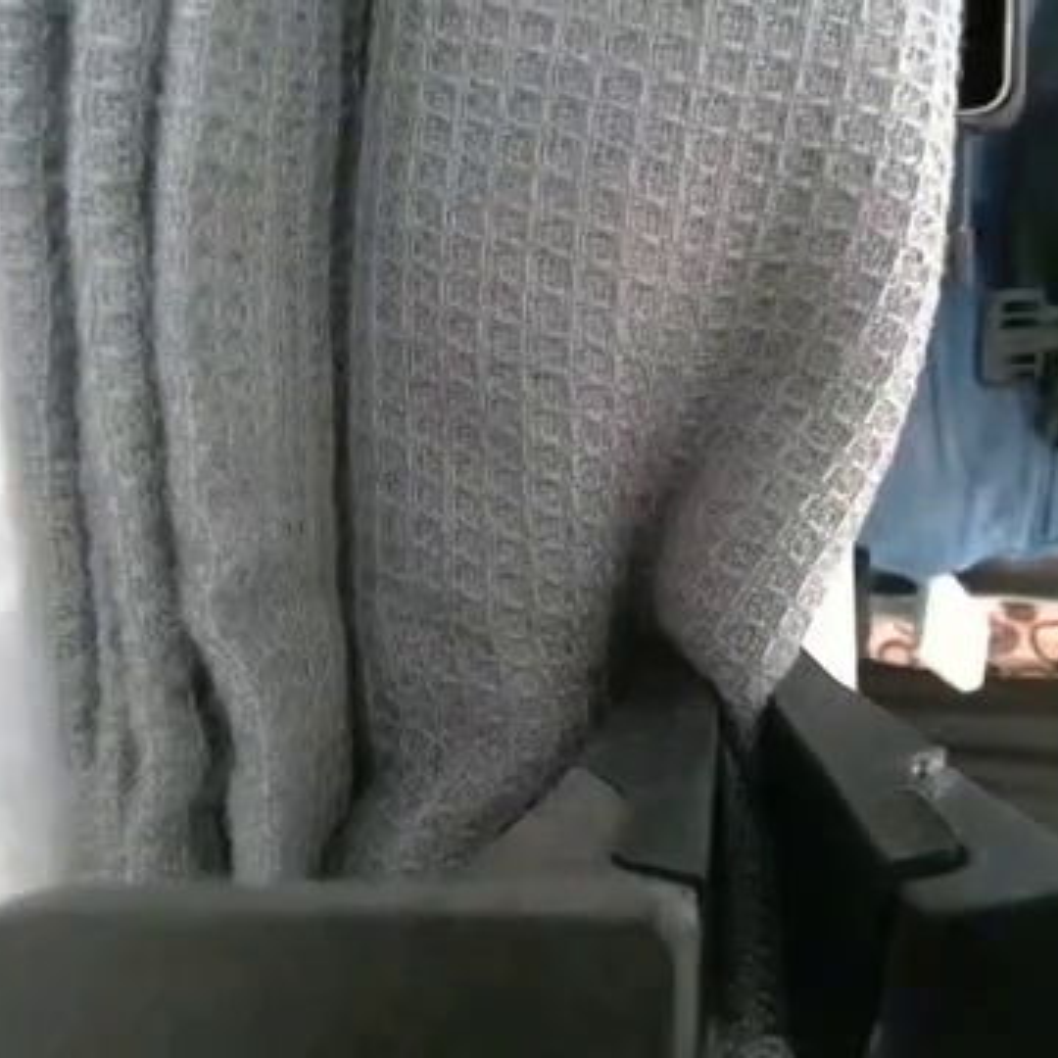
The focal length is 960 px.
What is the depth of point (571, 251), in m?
0.091
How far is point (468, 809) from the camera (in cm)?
10.5
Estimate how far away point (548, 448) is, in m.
0.097
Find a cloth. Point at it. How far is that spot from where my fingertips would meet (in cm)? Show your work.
Where the fingertips would meet: at (731, 705), depth ~ 11.0 cm
Cloth: at (468, 268), depth ~ 9.3 cm
Forward = object depth - fingertip depth = 9.3 - 11.0 = -1.7 cm
Right of the fingertips ~ -2.7 cm
Down from the fingertips ~ -4.6 cm
Distance = sqrt(forward**2 + right**2 + down**2) = sqrt((-1.7)**2 + (-2.7)**2 + (-4.6)**2) = 5.6 cm
